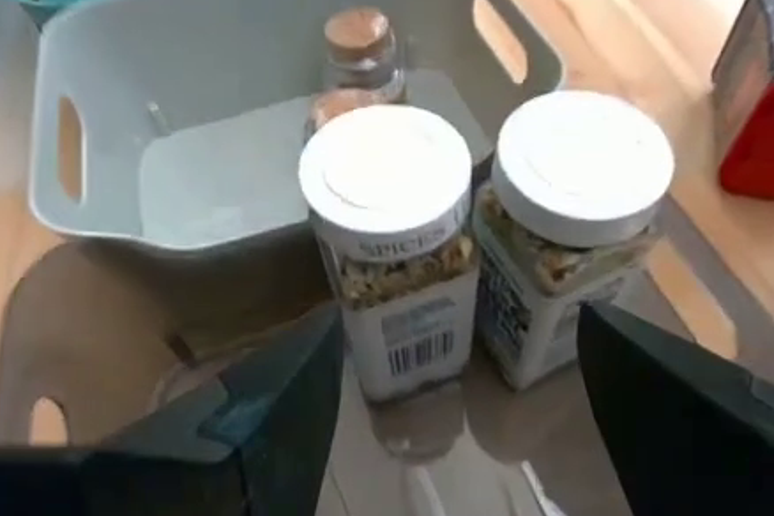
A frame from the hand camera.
[request] The brown-capped jar near (359, 48) — how much sideways and how much up or down to line up?
[reply] left: 3.3 cm, up: 3.9 cm
[request] Give the straight-line distance between the grey tray near (112, 175) and the tool tip.
[reply] 21.6 cm
